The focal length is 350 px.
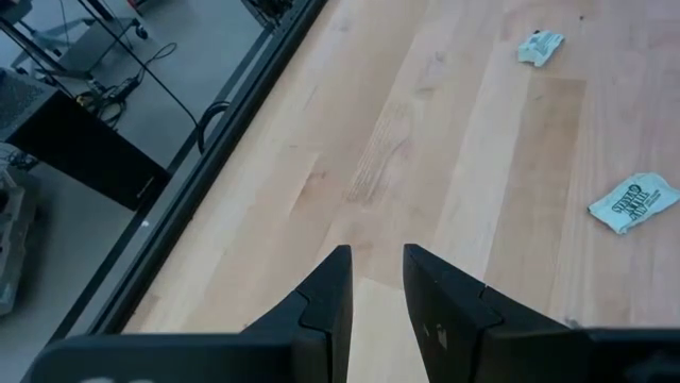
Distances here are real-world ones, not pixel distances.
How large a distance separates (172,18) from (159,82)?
2.669ft

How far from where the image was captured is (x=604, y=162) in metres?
0.289

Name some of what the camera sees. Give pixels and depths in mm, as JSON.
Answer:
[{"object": "worktop", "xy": [466, 160], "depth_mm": 325}, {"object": "sachets", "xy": [632, 202], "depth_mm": 266}]

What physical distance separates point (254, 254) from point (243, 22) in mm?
2459

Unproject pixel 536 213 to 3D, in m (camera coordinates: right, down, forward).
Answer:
(0.160, 0.015, 0.284)

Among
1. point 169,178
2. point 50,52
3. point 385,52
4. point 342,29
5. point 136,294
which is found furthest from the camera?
point 50,52

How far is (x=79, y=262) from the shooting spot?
1595 mm

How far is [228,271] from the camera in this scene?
1.099 feet

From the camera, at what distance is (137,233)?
1.589 m

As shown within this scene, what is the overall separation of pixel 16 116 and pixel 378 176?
1.538 metres

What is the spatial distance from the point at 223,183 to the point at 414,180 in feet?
0.707

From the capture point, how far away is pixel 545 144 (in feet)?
1.023

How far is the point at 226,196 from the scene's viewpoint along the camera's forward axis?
38.3 cm

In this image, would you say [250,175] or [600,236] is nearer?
[600,236]

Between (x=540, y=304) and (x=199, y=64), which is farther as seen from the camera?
(x=199, y=64)

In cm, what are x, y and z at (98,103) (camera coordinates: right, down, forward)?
(-167.0, -62.4, 232.6)

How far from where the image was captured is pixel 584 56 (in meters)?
0.349

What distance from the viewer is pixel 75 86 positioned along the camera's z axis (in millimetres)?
2477
